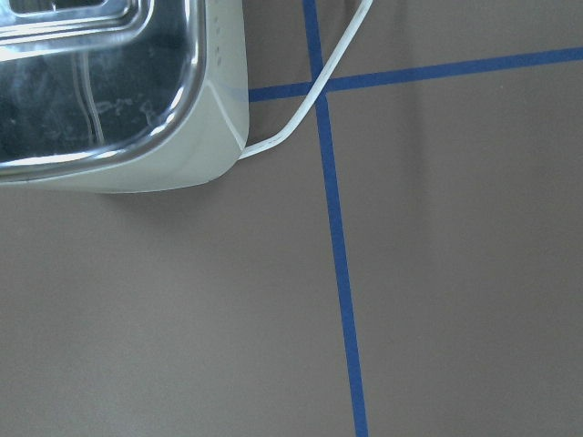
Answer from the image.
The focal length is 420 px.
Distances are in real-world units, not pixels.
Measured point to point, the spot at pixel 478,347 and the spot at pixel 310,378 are 13.7 centimeters apart.
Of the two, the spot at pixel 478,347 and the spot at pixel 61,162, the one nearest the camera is the spot at pixel 61,162.
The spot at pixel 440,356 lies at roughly 33.8 centimeters from the camera.
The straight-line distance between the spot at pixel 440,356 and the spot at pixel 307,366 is 10.7 centimeters.
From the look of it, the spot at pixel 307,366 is 34.0 centimeters from the camera.
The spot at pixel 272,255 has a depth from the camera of 33.7 centimeters.
